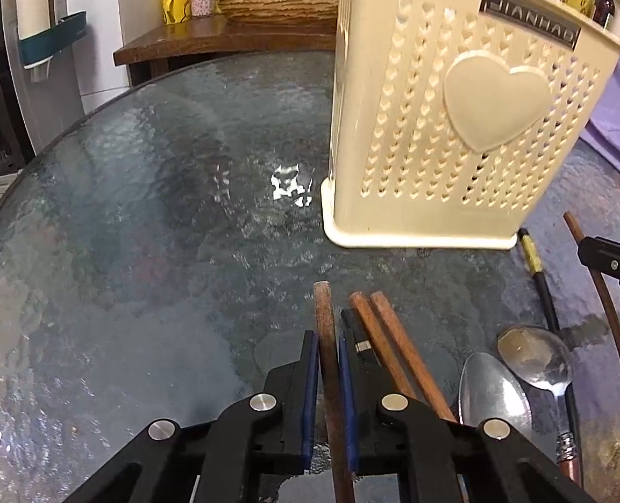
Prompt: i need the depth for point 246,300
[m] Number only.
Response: 0.163

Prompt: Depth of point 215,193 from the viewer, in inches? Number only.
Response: 8.5

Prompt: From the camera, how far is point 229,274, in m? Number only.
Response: 0.173

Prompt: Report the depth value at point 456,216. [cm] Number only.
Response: 17.5

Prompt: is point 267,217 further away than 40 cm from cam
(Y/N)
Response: N.

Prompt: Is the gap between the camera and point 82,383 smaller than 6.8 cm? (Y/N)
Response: N.

